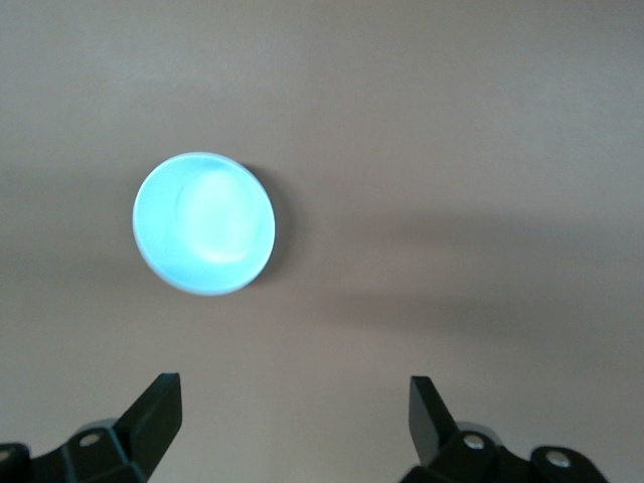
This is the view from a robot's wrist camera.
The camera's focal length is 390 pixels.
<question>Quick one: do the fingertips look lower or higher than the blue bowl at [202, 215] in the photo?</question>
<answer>lower</answer>
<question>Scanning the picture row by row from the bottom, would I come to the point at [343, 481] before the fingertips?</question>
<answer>yes</answer>
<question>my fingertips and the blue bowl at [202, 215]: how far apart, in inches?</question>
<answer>9.3 in</answer>
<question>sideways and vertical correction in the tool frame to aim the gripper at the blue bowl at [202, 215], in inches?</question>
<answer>3.9 in left and 2.4 in up</answer>
